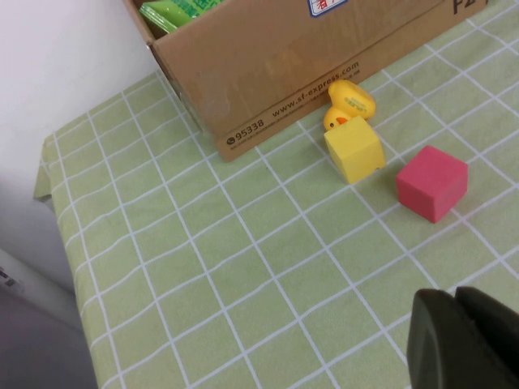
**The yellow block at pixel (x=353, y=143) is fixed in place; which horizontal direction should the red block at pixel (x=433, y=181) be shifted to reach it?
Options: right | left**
left

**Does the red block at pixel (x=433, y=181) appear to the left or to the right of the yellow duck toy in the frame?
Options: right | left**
right

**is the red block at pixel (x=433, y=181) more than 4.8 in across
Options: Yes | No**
No

